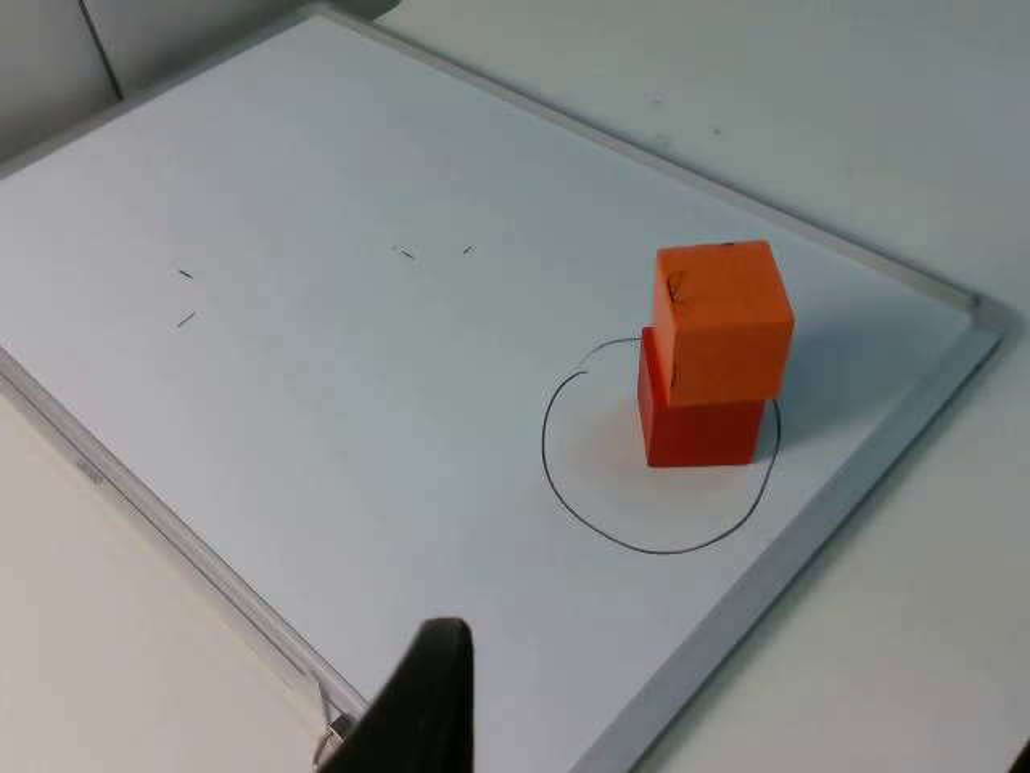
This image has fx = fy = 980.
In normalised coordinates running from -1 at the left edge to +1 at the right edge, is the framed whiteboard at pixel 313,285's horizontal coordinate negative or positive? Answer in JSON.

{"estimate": "negative"}

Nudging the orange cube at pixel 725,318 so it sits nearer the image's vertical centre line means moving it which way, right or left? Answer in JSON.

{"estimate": "left"}

